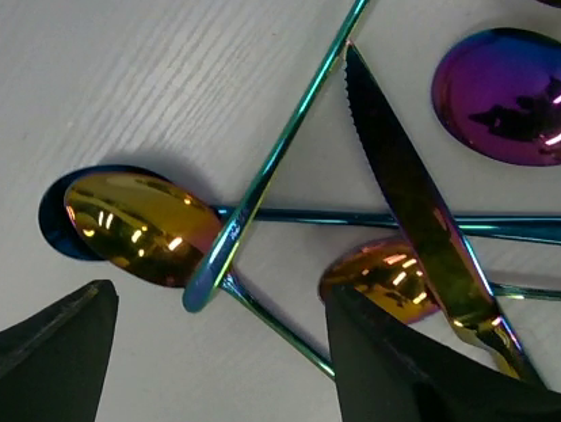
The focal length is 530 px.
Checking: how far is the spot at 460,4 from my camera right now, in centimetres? 17.7cm
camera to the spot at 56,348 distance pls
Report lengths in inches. 3.9in
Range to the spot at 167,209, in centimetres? 18.4cm
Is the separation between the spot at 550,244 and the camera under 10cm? no
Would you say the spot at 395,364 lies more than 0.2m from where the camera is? no
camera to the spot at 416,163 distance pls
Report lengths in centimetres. 18.5cm
